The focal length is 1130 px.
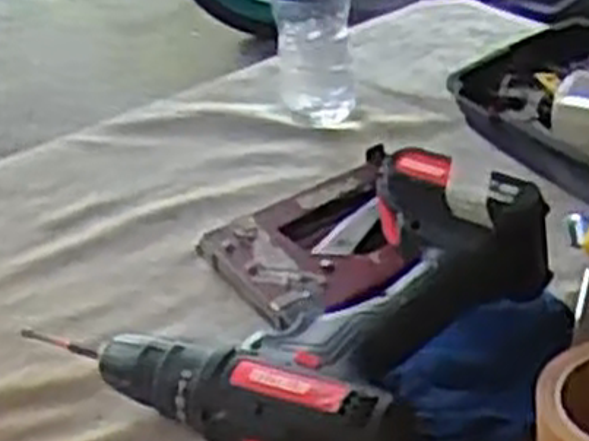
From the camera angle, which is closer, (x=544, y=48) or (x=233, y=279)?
(x=233, y=279)

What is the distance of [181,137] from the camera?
934 millimetres

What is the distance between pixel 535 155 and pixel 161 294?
0.291m

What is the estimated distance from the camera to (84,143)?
935mm

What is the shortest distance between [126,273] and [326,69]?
0.878 feet

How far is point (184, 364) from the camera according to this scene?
0.629m

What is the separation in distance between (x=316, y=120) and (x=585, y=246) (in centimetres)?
30.3

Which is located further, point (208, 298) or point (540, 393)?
point (208, 298)

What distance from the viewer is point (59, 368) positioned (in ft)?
2.237

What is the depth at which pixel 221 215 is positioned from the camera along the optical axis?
83.0 centimetres

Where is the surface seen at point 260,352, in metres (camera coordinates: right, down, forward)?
(-0.018, 0.073, 0.626)

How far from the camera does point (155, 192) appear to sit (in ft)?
2.861

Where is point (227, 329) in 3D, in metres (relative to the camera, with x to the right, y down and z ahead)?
(-0.042, 0.069, 0.719)

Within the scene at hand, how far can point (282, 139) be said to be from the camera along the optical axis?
937mm

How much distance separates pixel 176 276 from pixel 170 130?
0.201 metres

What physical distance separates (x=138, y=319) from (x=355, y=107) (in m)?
0.317

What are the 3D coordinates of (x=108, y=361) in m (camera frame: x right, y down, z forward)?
(-0.107, 0.081, 0.658)

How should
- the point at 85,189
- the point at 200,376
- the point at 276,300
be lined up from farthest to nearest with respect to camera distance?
the point at 85,189, the point at 276,300, the point at 200,376

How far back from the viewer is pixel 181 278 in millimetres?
778

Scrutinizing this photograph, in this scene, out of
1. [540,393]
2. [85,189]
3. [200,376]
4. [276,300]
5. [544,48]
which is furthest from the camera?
[544,48]

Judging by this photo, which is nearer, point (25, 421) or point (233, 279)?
point (25, 421)

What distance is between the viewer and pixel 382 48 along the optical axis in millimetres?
1077

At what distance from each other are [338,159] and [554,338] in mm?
281
